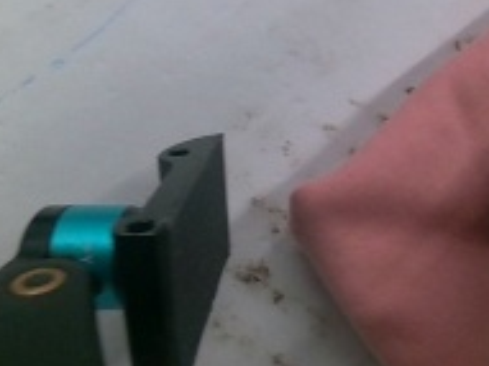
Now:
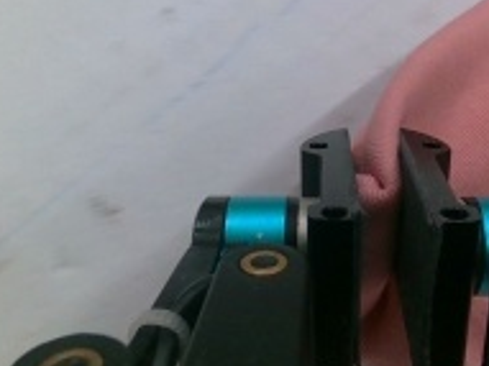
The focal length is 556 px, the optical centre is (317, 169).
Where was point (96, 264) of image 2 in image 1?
out of view
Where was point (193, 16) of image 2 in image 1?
out of view
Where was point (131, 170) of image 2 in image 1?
out of view
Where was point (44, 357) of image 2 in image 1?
on the gripper
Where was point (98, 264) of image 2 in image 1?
out of view
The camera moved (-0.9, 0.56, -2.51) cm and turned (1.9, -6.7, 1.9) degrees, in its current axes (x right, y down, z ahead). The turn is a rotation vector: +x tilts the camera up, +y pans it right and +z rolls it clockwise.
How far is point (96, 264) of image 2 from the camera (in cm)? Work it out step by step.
In image 1: out of view, so can't triangulate
Estimated depth ≈ 12.3 cm
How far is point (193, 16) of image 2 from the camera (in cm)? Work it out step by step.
In image 1: out of view, so can't triangulate
Estimated depth ≈ 15.0 cm
